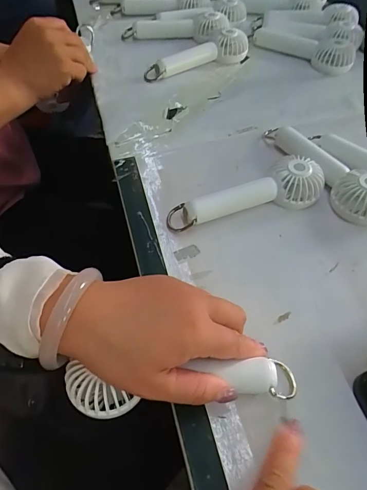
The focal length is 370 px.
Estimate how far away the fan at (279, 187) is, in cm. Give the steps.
Opposite edges: (169, 211), (324, 181)
Actual size ≈ 15.8 cm
Size in the image = sqrt((324 - 169)^2 + (211 - 181)^2) = 158 px
Distance = focal length * actual size / size in the image = 370 * 15.8 / 158 = 37.0 cm
